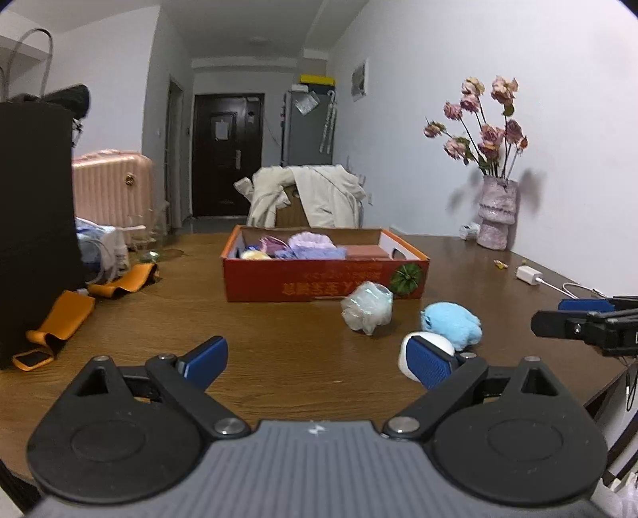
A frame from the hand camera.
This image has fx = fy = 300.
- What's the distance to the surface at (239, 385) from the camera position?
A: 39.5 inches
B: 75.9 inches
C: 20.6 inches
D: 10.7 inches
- D: 10.7 inches
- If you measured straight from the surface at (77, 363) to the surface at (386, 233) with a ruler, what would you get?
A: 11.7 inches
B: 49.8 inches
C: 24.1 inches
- C: 24.1 inches
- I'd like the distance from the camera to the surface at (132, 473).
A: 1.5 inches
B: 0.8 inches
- A: 1.5 inches
